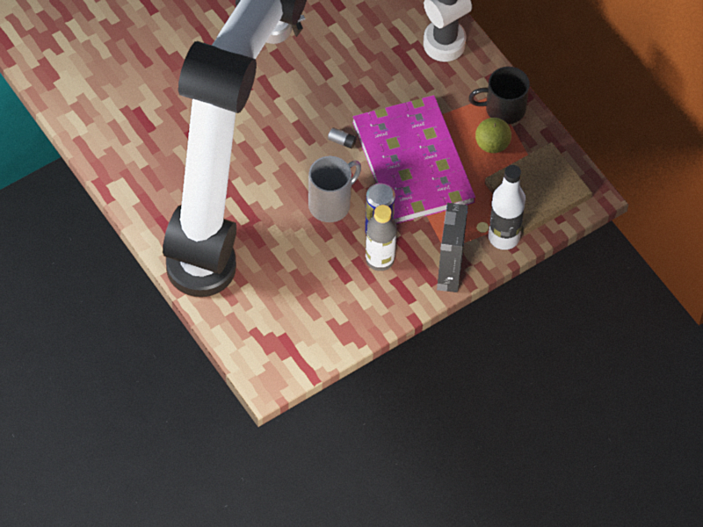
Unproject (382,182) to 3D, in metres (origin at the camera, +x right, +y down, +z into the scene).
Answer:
(0.060, -0.156, 5.334)

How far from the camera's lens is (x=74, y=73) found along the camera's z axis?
547.0cm

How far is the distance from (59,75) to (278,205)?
0.52 meters

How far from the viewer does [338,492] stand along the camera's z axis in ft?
19.22

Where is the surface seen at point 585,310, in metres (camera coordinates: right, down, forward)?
(0.512, 0.103, 6.090)

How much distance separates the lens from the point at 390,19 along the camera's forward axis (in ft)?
18.21

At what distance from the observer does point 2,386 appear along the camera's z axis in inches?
234.89

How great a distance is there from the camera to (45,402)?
5949 mm

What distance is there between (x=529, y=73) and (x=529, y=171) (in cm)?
88.3

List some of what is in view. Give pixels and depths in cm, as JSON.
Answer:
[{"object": "battery", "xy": [342, 138], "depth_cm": 537.9}, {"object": "box", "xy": [545, 186], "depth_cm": 533.6}]

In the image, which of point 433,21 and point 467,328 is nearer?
point 433,21

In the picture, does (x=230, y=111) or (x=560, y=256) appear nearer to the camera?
(x=230, y=111)

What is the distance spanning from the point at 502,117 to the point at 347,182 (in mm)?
376

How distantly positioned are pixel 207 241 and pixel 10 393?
3.340 feet

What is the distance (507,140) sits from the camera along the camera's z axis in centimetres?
535.9

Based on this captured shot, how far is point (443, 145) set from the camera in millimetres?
5379

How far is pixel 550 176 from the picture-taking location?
210.54 inches

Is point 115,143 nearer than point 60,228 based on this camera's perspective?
Yes
